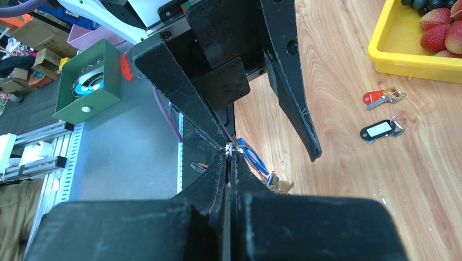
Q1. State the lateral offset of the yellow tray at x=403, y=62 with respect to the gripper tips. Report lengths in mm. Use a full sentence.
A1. The arm's lateral step to align the jaws with the yellow tray at x=403, y=62 is 244 millimetres right.

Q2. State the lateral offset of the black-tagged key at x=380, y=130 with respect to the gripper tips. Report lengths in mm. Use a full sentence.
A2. The arm's lateral step to align the jaws with the black-tagged key at x=380, y=130 is 233 millimetres right.

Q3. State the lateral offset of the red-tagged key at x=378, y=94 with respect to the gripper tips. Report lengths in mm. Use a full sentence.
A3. The arm's lateral step to align the jaws with the red-tagged key at x=378, y=94 is 243 millimetres right.

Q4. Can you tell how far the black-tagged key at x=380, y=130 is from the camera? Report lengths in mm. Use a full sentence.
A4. The camera is separated from the black-tagged key at x=380, y=130 by 348 millimetres.

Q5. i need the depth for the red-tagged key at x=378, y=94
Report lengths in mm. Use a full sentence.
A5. The red-tagged key at x=378, y=94 appears at a camera distance of 368 millimetres.

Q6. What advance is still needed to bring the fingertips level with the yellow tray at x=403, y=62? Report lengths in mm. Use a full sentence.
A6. Looking down the gripper's axis, the fingertips are behind the yellow tray at x=403, y=62 by 192 millimetres.

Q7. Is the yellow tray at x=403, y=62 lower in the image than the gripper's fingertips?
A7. No.

